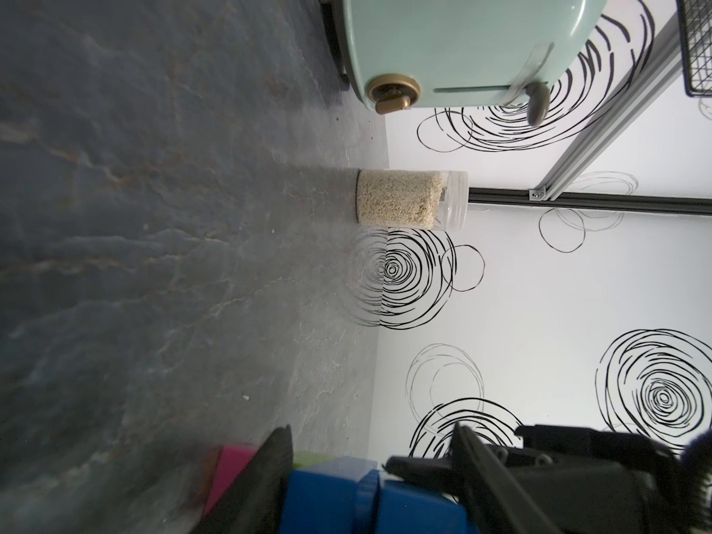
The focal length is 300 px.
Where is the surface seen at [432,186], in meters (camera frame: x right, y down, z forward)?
(0.084, -0.081, 0.321)

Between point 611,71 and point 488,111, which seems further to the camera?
point 488,111

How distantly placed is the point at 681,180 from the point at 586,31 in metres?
0.77

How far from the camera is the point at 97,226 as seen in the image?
67 mm

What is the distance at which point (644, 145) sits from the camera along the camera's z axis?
57.0 centimetres

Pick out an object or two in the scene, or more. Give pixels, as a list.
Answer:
- pink brick (231,467)

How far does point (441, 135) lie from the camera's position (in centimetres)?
63.5

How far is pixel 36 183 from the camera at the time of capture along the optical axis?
57 mm

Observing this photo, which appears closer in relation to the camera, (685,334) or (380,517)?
(380,517)

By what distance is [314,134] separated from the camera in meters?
0.20

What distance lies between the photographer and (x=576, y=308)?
2.343 ft

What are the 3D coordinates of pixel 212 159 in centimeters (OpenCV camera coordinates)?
(-4.7, -3.3, 10.2)

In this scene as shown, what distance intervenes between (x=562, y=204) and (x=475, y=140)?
0.33m

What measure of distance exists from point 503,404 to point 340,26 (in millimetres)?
763

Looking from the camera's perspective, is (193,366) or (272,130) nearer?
(193,366)

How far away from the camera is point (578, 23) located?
0.544 ft

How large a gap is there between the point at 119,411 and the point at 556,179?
85.2 cm

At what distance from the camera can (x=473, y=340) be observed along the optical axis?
73.4 cm
